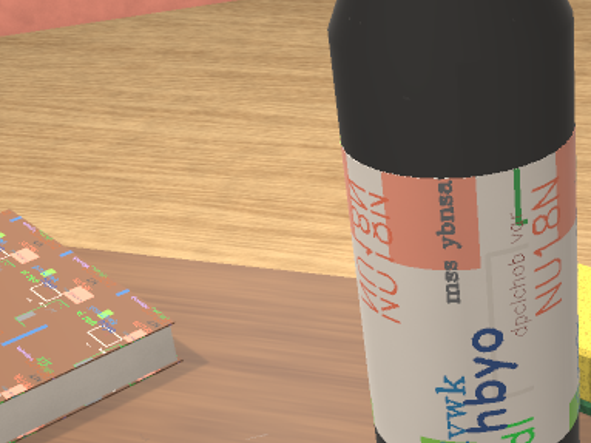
Question: Work out how far the spot at pixel x=36, y=306 is from the camera's viewpoint. (in inches) Tell me briefly.
Answer: The camera is 23.2 inches from the spot at pixel x=36, y=306.

Question: How much more distant from the viewpoint is the spot at pixel x=304, y=141 than the spot at pixel x=409, y=397 in inches? Tell me briefly.
Answer: The spot at pixel x=304, y=141 is farther by 91.7 inches.

Question: Please tell me the depth of the spot at pixel x=429, y=348 as seen from the camera. (in inches) Tell me briefly.
Answer: Approximately 15.6 inches.

Question: the spot at pixel x=442, y=59 further from lens than the spot at pixel x=173, y=249
Answer: no

Question: Give the depth of the spot at pixel x=326, y=111 relative to the camera. (in inches) Tell me briefly.
Answer: That's 113.3 inches.

